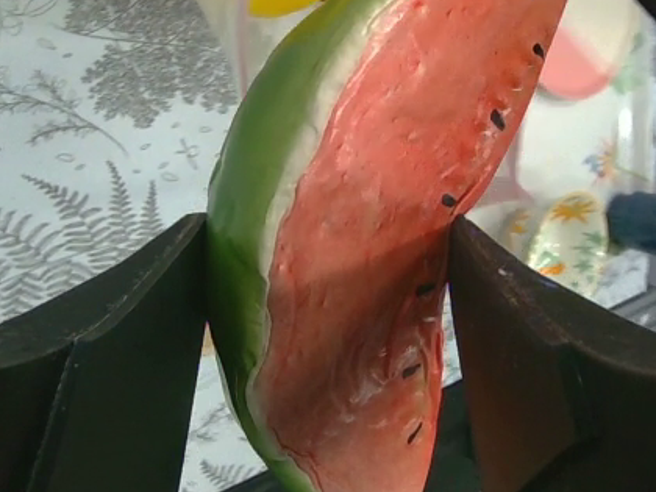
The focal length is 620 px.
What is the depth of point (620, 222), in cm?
65.7
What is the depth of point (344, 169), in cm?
11.3
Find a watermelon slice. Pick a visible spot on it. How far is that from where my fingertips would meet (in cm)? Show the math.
Where the fingertips would meet: pixel (328, 231), depth ≈ 14.9 cm
Watermelon slice: pixel (375, 124), depth ≈ 11.5 cm
Forward = object depth − fingertip depth = 11.5 − 14.9 = -3.4 cm
Right of the fingertips ≈ 0.9 cm
Down from the fingertips ≈ -2.4 cm
Straight-line distance = √(forward² + right² + down²) = √((-3.4)² + 0.9² + (-2.4)²) = 4.3 cm
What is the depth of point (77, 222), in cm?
33.1
